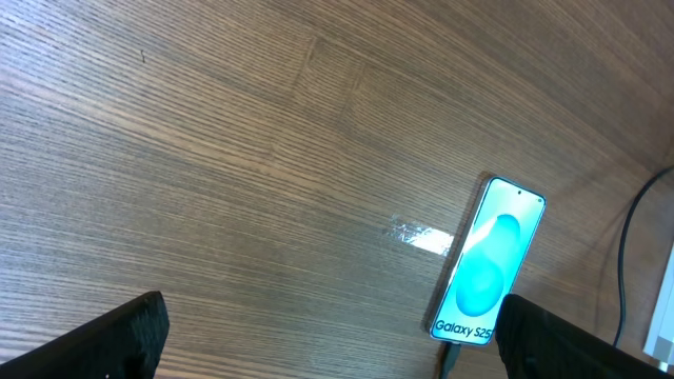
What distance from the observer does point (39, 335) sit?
19.4 centimetres

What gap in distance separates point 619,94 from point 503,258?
19.7 cm

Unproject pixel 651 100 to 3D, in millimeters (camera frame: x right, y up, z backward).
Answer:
(313, 90, -337)

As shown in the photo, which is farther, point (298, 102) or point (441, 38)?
point (441, 38)

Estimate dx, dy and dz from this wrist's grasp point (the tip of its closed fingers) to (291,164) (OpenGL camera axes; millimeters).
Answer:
(-30, 51, -130)

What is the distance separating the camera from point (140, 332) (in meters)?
0.082

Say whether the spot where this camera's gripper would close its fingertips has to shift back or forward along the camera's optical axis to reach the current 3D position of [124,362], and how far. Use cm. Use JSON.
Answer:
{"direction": "back", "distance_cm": 1.7}

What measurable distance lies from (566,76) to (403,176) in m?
0.177

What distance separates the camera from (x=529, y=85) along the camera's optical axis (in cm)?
28.1

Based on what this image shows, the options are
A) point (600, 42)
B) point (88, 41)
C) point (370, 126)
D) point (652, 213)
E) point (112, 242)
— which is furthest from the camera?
point (652, 213)

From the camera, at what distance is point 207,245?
0.711 ft

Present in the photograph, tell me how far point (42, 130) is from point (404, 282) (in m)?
0.254

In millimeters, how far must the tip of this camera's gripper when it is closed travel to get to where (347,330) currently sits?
184

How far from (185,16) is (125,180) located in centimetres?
9.9

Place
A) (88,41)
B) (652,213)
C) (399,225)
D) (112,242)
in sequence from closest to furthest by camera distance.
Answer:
(88,41) → (112,242) → (399,225) → (652,213)

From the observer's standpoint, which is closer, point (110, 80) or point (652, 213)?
point (110, 80)

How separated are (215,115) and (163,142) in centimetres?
3.3

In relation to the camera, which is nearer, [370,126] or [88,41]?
[88,41]

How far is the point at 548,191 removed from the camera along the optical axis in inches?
12.22

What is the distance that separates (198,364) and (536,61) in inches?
13.61

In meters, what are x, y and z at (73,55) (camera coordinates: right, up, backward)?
(-0.138, 0.071, -0.176)

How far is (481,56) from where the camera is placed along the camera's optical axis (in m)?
0.261

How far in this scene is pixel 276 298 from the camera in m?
0.239

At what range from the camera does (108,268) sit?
20.0cm

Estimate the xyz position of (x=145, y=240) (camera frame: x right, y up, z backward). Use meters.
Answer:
(-0.115, -0.030, -0.204)

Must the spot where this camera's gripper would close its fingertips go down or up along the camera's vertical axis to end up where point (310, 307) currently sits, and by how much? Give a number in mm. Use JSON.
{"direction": "down", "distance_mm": 52}

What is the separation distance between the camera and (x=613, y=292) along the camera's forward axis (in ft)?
1.228
